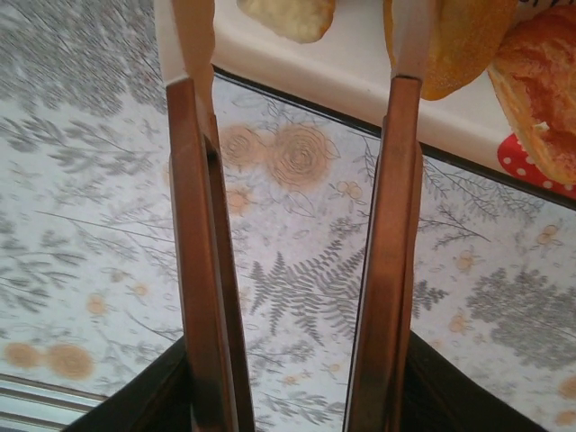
Determine the displacement, expressed in the gripper frame, that brings the fingertips to the croissant seen at (540,89). (Unit: millimeters) Roughly is fine. -> 142 millimetres right / 48 millimetres up / 141 millimetres forward
Is the orange bun seen at (463,37) found on the right side of the jaws from the camera's view? (yes/no) -> yes
What forward distance along the gripper's pointing direction separates the fingertips from the orange bun seen at (463,37)? (Unit: millimeters) Roughly is fine. -> 132 millimetres
